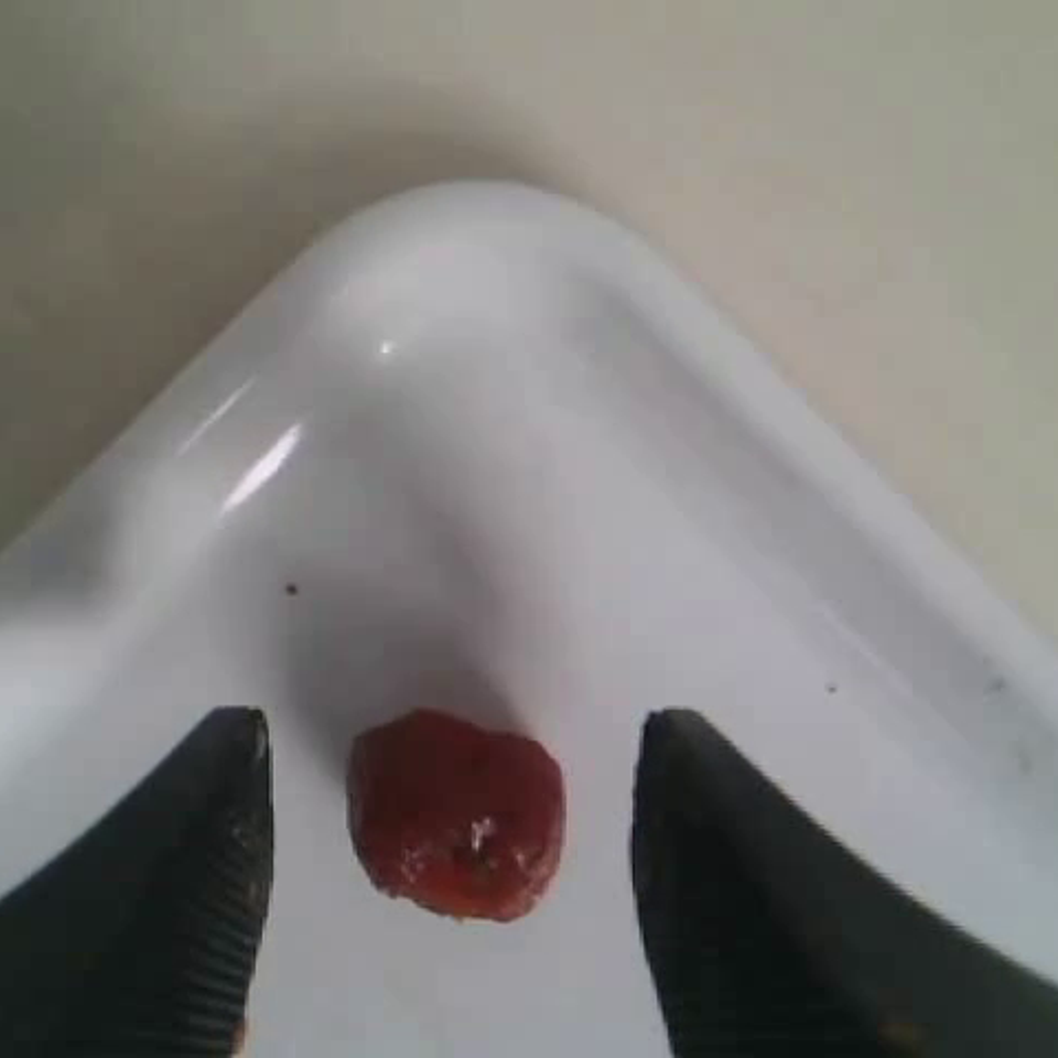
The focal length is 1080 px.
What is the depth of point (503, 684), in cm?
14.3
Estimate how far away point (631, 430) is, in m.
0.140
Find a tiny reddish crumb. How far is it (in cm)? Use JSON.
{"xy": [457, 805], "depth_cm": 12.7}
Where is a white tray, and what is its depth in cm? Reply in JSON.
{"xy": [534, 490], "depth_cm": 14.2}
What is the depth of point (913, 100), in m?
0.139
